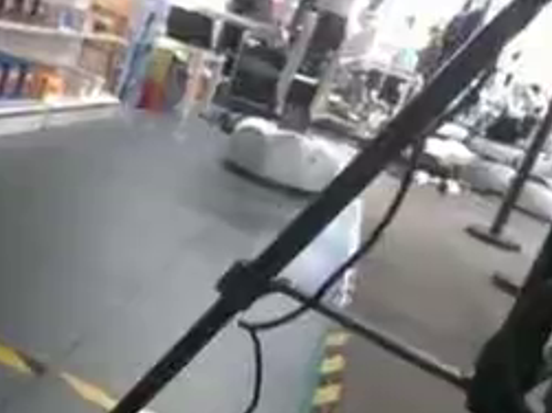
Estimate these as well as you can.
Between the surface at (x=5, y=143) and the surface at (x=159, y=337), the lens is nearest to the surface at (x=159, y=337).
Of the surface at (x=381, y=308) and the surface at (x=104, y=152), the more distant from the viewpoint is the surface at (x=104, y=152).
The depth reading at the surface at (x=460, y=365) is 2.28 metres.
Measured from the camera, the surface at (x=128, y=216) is 2.56 metres away.
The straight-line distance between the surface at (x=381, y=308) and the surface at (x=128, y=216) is 0.95 metres.
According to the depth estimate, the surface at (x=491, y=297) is 3.41 metres from the camera.
